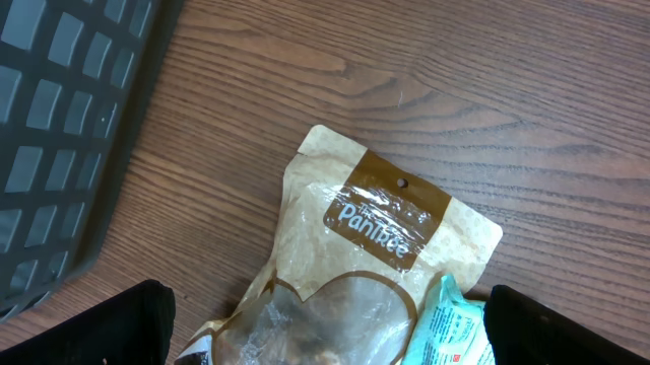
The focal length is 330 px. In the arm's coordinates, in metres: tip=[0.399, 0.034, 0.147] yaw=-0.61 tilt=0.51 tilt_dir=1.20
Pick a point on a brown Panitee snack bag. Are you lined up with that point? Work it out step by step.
Brown Panitee snack bag: at (376, 233)
Going straight down, the gripper lands at: (349, 241)
Gap right in the picture ≈ 0.018 m
Gap up in the picture ≈ 0.005 m
Picture right, in the arm's axes = (cos(yaw), sin(yaw)) = (cos(-0.61), sin(-0.61)) = (0.820, -0.573)
Picture up, in the arm's axes = (-sin(yaw), cos(yaw)) = (0.573, 0.820)
Move = gap right * picture right + gap up * picture up = 0.018 * (0.820, -0.573) + 0.005 * (0.573, 0.820) = (0.018, -0.006) m
New position = tip + move = (0.399, 0.034) + (0.018, -0.006) = (0.417, 0.028) m
Distance to move = sqrt(0.018^2 + (-0.006)^2) = 0.019 m
Lined up (within 0.02 m)? 0.019 < 0.02, so yes
